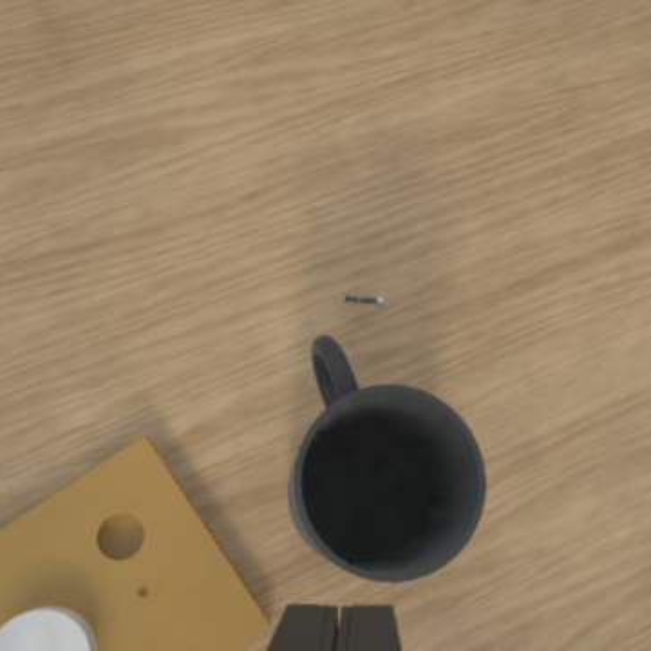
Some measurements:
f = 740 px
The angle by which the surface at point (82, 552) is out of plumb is 90 degrees.
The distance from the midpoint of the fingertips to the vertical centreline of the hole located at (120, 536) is 9.0 cm.
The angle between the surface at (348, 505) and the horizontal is 0 degrees.
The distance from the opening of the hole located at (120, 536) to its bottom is 1.1 cm.
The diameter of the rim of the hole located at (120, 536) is 2.3 cm.
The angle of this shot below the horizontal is 74 degrees.
